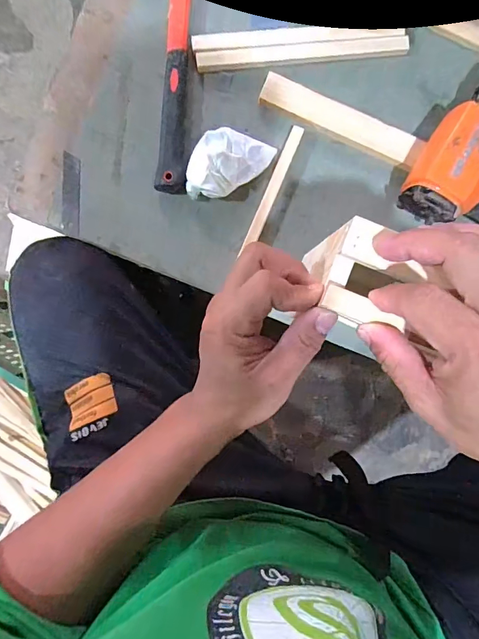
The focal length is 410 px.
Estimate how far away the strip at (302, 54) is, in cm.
44.0
